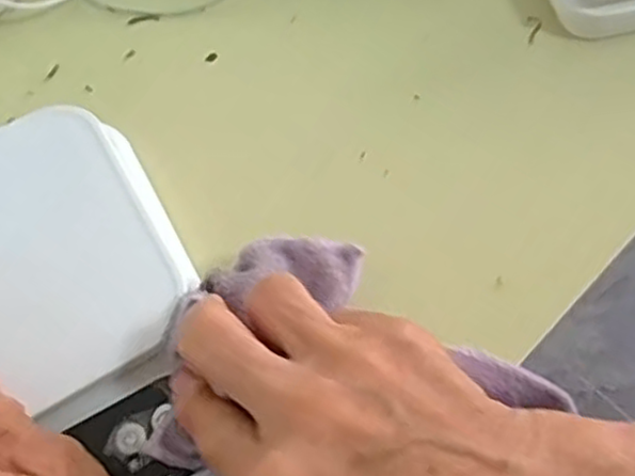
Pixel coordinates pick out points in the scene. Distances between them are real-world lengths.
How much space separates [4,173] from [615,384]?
0.918 meters

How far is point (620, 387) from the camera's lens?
103.0 centimetres

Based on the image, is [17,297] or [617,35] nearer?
[17,297]

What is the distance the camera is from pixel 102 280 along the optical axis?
0.311 meters

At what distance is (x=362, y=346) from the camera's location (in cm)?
24.1

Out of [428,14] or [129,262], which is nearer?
[129,262]

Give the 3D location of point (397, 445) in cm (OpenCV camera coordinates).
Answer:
(2.4, 6.1, 22.5)

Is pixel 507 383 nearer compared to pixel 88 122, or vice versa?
pixel 507 383

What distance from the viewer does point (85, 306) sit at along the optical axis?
1.006 ft

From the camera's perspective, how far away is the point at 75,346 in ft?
0.982

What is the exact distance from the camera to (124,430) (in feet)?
0.959

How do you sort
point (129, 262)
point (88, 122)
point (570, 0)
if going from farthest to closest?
point (570, 0), point (88, 122), point (129, 262)

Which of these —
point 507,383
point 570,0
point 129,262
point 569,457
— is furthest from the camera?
point 570,0

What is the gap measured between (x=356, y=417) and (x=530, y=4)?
0.274m

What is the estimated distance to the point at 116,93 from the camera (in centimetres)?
40.1

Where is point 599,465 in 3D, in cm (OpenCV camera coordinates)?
(8.3, 6.7, 22.4)

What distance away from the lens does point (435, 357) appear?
247 mm

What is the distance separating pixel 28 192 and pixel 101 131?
0.043 metres

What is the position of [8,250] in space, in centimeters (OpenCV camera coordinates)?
(-13.0, 0.5, 31.9)

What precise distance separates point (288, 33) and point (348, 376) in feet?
0.774

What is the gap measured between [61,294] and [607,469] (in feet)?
0.700

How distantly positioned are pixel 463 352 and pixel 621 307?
0.877 metres

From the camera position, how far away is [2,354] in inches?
11.70
